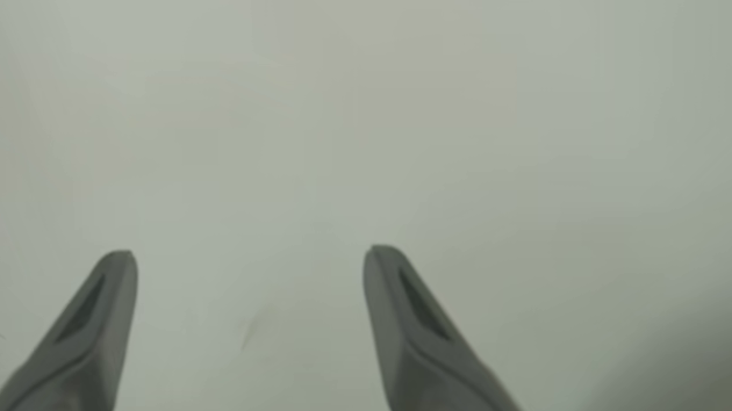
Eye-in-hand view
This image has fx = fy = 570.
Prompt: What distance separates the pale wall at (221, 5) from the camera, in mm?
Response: 307 millimeters

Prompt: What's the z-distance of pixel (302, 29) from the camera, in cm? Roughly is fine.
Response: 31 centimeters

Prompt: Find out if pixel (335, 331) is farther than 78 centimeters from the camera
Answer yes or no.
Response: No

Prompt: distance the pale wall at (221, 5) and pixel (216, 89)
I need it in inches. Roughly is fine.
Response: 2 inches

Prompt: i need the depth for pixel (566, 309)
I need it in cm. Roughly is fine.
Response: 38 centimeters

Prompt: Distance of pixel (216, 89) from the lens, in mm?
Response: 330 millimeters

